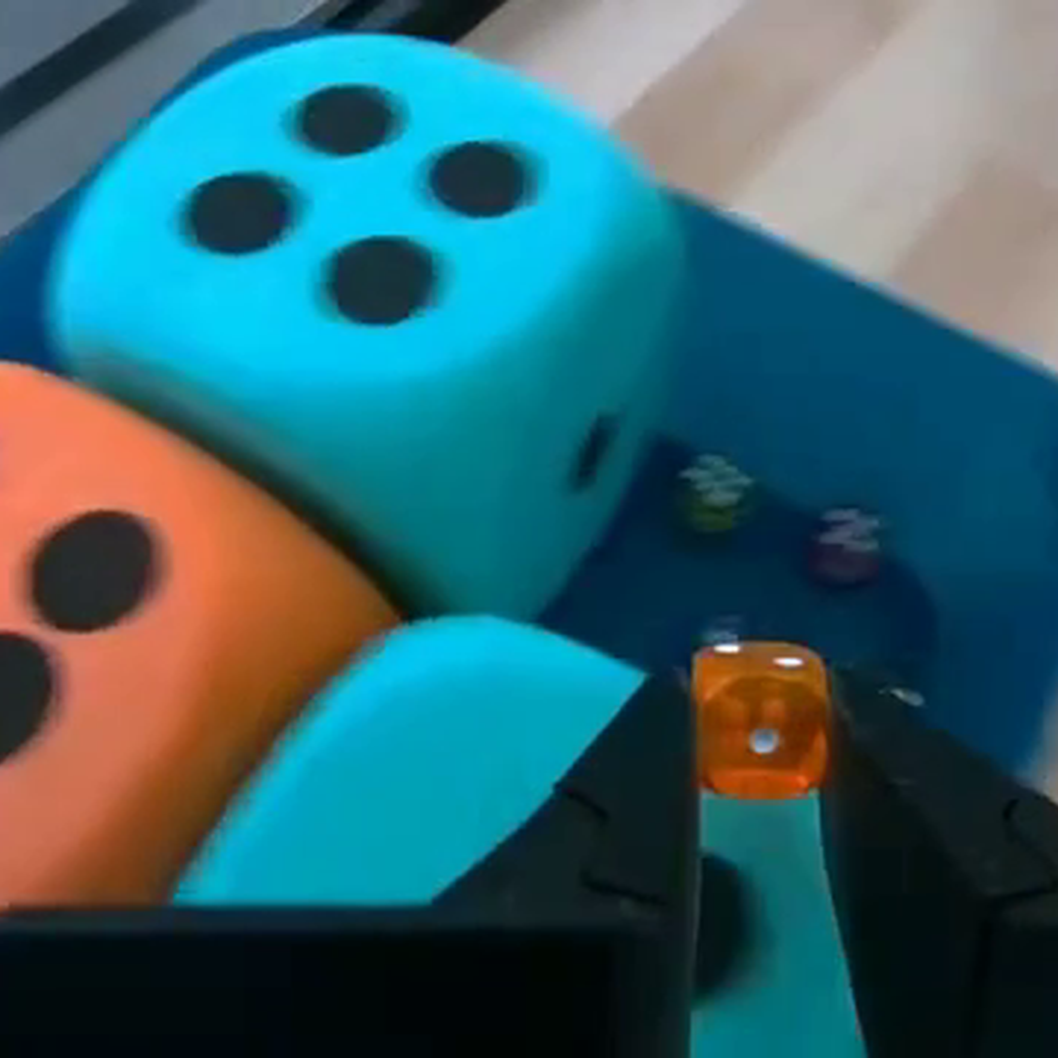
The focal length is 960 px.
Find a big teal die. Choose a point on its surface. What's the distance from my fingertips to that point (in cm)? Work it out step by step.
Where the fingertips would meet: at (764, 704), depth ≈ 11.0 cm
Big teal die: at (362, 289), depth ≈ 13.4 cm
Ahead = object depth - fingertip depth = 13.4 - 11.0 = 2.4 cm
Right of the fingertips ≈ -5.4 cm
Down from the fingertips ≈ -5.4 cm
Total distance = √(ahead² + right² + down²) = √(2.4² + (-5.4)² + (-5.4)²) = 8.0 cm
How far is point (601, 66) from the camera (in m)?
0.275
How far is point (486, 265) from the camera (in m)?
0.138
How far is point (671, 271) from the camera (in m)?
0.168
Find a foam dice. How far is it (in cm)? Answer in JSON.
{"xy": [42, 621], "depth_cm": 11.6}
